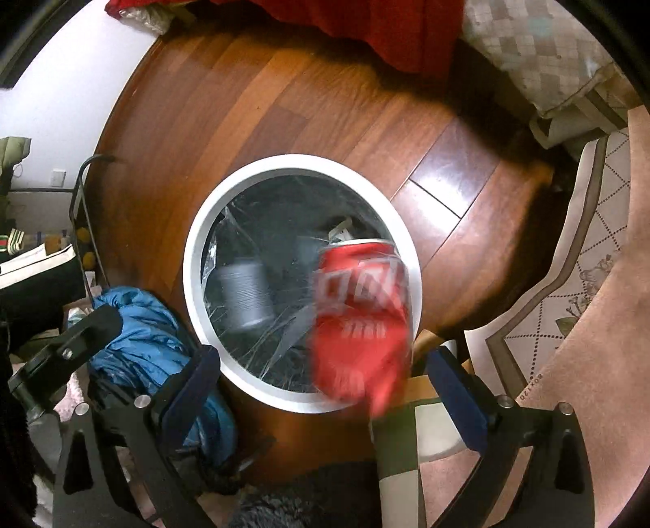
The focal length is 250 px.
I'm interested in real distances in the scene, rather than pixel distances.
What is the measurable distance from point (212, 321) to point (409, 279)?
0.22 metres

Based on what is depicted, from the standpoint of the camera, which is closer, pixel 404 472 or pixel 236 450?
pixel 404 472

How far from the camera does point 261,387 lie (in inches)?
9.60

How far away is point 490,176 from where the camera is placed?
35.5 centimetres

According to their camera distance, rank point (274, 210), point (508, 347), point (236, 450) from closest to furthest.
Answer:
point (508, 347) → point (274, 210) → point (236, 450)

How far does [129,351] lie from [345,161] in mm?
650

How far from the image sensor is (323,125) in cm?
44.9

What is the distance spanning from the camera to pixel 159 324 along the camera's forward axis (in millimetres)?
535

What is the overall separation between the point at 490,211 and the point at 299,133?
40.9 cm

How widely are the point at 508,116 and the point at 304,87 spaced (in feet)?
1.46

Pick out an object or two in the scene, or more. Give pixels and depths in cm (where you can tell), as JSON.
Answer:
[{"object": "white round trash bin", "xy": [195, 284], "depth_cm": 25.6}, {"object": "patterned rug", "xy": [569, 284]}, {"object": "red soda can", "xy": [361, 320]}]

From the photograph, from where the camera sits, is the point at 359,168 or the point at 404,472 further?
the point at 359,168

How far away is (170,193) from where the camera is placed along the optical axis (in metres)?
0.62

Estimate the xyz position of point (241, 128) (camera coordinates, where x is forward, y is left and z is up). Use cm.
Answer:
(51.4, 19.8, 35.8)

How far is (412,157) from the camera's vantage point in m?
0.40

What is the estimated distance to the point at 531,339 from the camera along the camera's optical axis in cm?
16.4

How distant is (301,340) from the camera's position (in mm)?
343

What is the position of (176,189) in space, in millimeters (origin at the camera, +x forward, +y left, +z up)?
(605, 420, 248)
